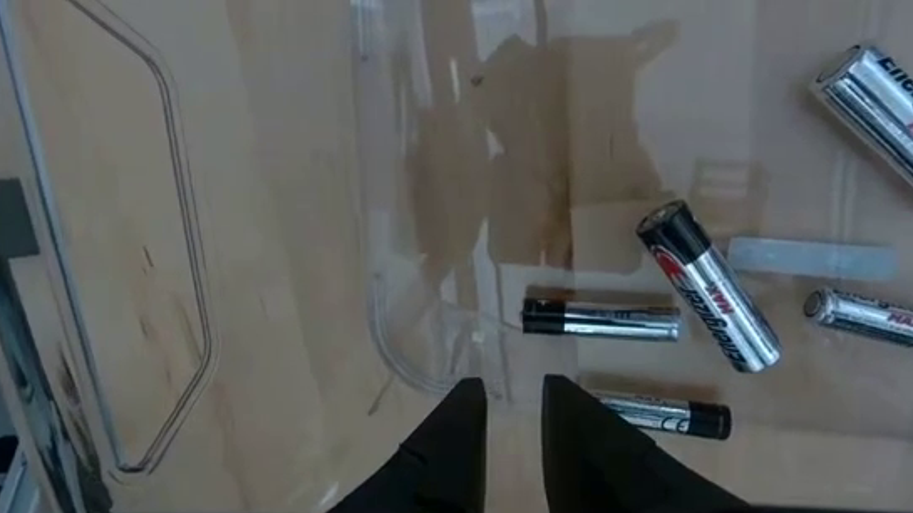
Query: Which sideways nudge to the small battery at [866, 89] is the risky one with the dark battery at [553, 317] nearby, left or right from the camera's view?
1: left
2: right
Result: 1
Query: If you listed the objects in the order a Hebrew reader scans a line, which comes last, the small battery at [866, 89] or the dark battery at [553, 317]?
1: the dark battery
2: the small battery
Result: 1
